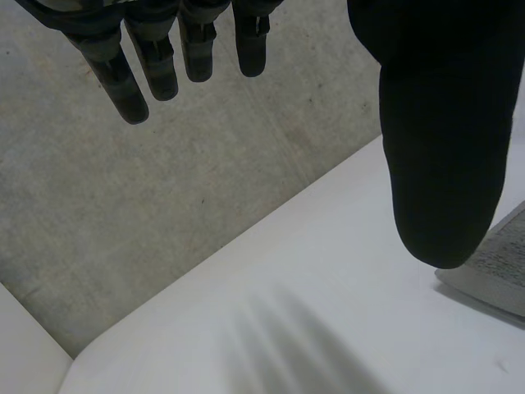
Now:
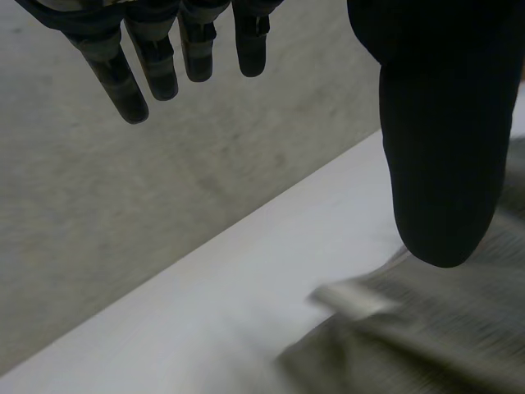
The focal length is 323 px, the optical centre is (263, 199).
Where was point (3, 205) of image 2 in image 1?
[118, 165]
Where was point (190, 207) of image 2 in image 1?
[279, 160]
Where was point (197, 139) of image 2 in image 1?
[282, 91]
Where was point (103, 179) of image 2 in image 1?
[199, 136]
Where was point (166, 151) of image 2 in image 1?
[253, 105]
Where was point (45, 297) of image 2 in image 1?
[158, 247]
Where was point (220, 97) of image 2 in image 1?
[302, 45]
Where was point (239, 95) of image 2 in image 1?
[321, 41]
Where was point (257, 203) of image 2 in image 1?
[344, 154]
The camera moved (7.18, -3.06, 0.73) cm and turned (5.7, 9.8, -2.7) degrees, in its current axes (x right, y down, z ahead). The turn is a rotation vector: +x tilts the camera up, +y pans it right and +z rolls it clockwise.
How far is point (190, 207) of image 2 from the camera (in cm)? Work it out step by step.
In image 1: (279, 160)
Lens distortion: small
Without the rotation = (279, 160) rotated by (-5.7, -9.8, 2.7) degrees = (225, 192)
Parallax in x = 225 - 190 = 35 px
Pixels from centre = 225 - 263 = -38 px
Depth = (focal length * move right - pixels from centre * move ahead) / parallax = (323 * 7.18 - (-38) * 0.73) / 35 = (2319.14 - (-27.74)) / 35 = 2346.88 / 35 = 67.1 cm
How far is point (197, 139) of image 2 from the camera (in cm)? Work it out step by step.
In image 1: (282, 91)
Lens distortion: small
Without the rotation = (282, 91) rotated by (-5.7, -9.8, 2.7) degrees = (231, 125)
Parallax in x = 231 - 197 = 34 px
Pixels from centre = 231 - 263 = -32 px
Depth = (focal length * move right - pixels from centre * move ahead) / parallax = (323 * 7.18 - (-32) * 0.73) / 34 = (2319.14 - (-23.36)) / 34 = 2342.5 / 34 = 68.9 cm
